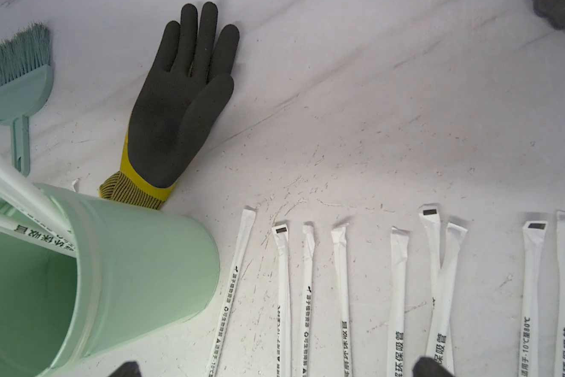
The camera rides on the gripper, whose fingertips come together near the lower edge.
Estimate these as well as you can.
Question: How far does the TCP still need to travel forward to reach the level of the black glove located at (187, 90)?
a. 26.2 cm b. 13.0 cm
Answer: a.

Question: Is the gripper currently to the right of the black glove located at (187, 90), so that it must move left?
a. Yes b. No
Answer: a.

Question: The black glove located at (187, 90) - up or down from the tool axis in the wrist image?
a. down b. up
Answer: b.

